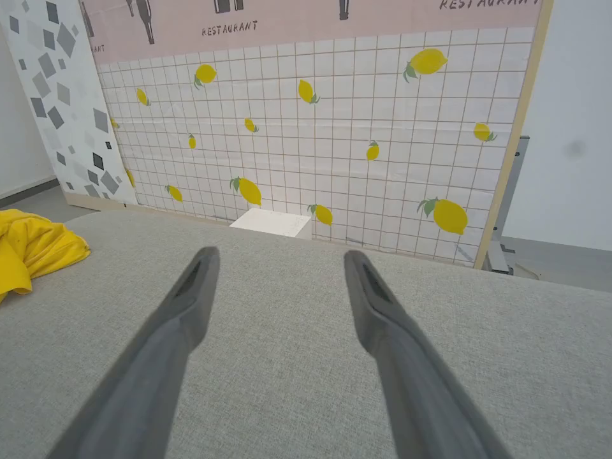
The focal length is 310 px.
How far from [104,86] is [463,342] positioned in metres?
1.301

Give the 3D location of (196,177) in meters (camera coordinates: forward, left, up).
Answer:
(1.086, 0.391, 0.186)

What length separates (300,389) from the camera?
229 millimetres

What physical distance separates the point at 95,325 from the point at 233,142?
0.774 metres

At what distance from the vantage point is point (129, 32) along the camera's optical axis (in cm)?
90.8

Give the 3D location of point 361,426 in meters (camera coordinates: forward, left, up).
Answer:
(0.207, -0.035, -0.127)

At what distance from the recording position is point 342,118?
815mm

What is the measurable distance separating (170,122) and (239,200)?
35.1 cm

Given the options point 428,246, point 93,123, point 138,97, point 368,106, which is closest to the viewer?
point 368,106

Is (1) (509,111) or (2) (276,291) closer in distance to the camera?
(2) (276,291)

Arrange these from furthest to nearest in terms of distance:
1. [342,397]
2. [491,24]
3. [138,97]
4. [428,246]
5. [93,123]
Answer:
[93,123]
[138,97]
[428,246]
[491,24]
[342,397]

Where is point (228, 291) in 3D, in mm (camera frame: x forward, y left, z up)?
(325, 81, -66)

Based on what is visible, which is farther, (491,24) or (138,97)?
(138,97)

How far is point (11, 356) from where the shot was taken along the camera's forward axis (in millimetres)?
251

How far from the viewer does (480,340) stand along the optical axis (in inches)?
10.75

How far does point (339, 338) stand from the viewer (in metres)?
0.272

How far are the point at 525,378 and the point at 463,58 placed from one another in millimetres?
655

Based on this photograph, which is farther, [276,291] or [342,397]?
[276,291]

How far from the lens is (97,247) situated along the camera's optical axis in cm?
42.5

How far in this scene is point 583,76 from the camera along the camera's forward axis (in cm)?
74.1

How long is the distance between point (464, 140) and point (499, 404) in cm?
65.2

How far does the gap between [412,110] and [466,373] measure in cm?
64.9

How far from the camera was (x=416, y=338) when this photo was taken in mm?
75
